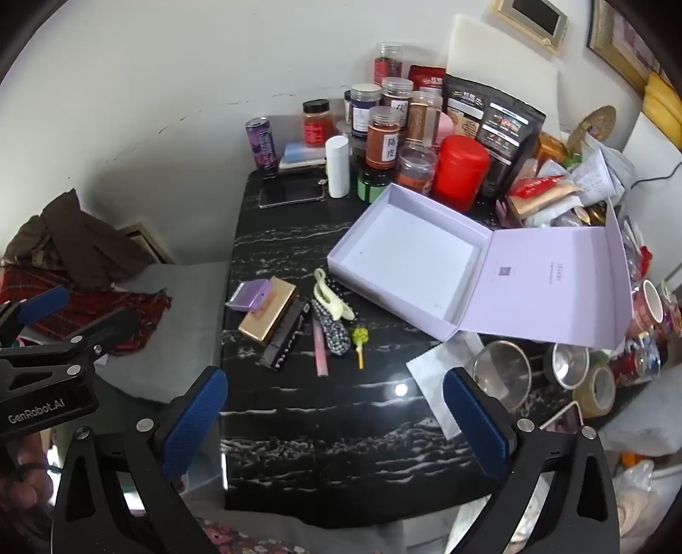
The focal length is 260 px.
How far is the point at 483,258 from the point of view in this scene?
394 mm

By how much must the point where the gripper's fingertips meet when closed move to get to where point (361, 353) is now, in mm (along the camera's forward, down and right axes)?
(218, 48, 33)

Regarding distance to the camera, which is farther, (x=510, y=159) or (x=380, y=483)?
(x=510, y=159)

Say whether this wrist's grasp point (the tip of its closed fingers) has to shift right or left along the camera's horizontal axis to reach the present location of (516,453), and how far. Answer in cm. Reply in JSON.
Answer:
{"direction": "right", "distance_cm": 5.3}

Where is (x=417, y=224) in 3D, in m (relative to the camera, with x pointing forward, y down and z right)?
(0.489, -0.130, 0.161)

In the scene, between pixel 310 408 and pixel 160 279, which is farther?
pixel 160 279

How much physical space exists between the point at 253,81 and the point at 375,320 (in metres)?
0.558

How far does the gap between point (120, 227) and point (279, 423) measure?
898mm

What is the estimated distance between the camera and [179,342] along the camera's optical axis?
2.233 feet

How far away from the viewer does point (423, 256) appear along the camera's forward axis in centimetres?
45.2

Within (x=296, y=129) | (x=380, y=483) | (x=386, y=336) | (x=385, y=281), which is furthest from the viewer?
(x=296, y=129)

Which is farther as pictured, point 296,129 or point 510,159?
point 296,129

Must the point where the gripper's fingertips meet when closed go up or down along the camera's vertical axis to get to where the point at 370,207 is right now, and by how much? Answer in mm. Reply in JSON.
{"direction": "up", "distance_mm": 184}

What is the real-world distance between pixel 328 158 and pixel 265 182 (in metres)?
0.195

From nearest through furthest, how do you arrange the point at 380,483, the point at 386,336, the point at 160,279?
the point at 380,483 → the point at 386,336 → the point at 160,279

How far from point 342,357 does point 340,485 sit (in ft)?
0.625

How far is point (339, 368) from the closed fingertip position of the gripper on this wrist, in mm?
251

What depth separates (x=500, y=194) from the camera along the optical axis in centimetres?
47.9

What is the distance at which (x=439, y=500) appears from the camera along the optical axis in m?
0.262

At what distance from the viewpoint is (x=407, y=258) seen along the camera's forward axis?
45.2cm

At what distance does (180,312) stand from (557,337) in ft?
2.974

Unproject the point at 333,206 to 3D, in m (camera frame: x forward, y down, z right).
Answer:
(0.527, -0.175, -0.006)

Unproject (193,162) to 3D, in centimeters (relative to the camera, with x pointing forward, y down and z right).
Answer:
(56.8, -34.5, -38.2)

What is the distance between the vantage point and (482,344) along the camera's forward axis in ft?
1.193

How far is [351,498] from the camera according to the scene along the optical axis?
0.275 metres

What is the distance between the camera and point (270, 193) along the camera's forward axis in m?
0.551
